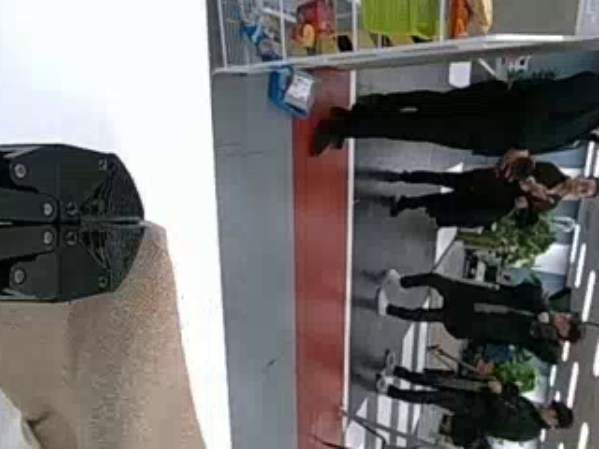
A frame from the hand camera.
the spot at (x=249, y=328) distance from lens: 7.1 feet.
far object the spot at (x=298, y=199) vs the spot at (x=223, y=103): The spot at (x=298, y=199).
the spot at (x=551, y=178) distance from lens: 10.7 feet.
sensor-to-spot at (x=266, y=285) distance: 7.4 feet.
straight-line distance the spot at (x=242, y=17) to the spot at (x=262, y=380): 6.2 feet.
